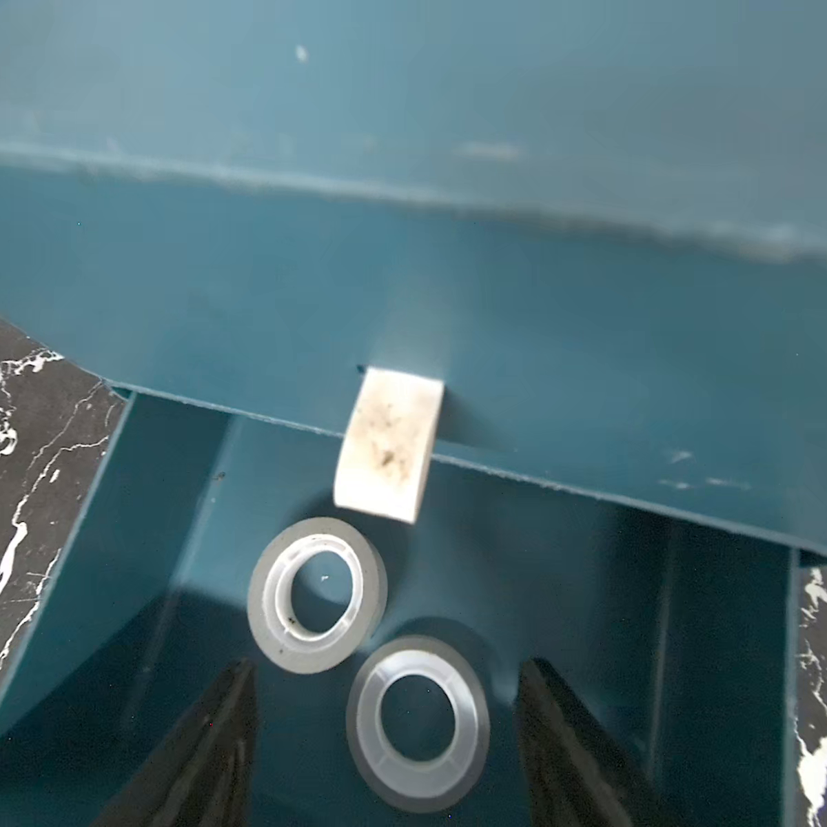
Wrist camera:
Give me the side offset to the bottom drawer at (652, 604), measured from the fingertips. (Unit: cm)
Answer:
9.1 cm to the right
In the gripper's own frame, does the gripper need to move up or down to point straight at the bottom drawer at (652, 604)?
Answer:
down
